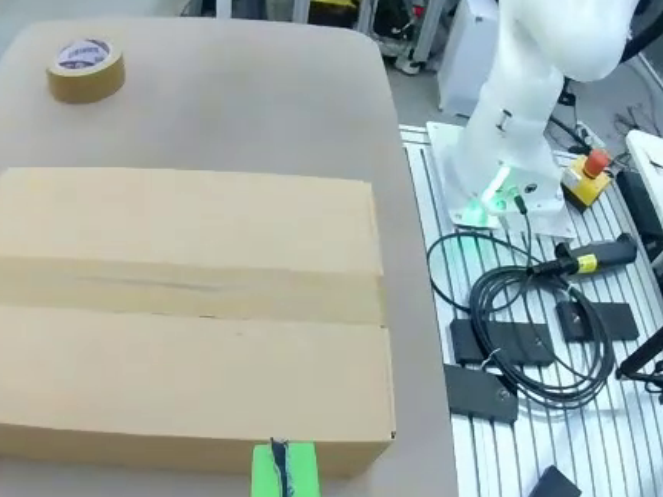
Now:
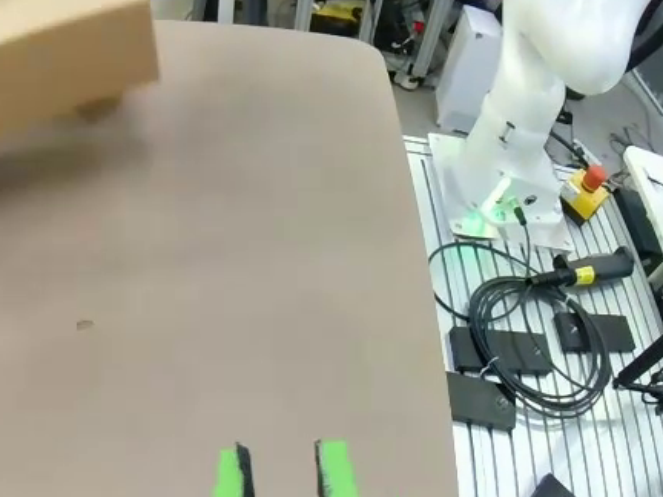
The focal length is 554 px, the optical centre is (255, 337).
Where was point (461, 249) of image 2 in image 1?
[461, 239]
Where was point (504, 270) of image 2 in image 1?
[505, 260]
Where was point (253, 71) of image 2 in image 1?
[247, 66]
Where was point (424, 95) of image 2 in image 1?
[426, 80]
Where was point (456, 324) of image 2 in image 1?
[457, 316]
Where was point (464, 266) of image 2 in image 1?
[464, 256]
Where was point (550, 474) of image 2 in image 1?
[552, 466]
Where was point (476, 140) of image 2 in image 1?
[474, 128]
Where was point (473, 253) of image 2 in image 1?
[474, 244]
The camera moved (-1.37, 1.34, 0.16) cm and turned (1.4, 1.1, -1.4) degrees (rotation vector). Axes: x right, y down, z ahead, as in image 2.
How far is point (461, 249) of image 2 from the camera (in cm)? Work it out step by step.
In image 1: (461, 239)
Lens distortion: too large to triangulate
Depth ≈ 79.5 cm
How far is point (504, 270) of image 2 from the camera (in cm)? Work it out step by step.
In image 1: (505, 260)
Lens distortion: too large to triangulate
Depth ≈ 78.0 cm
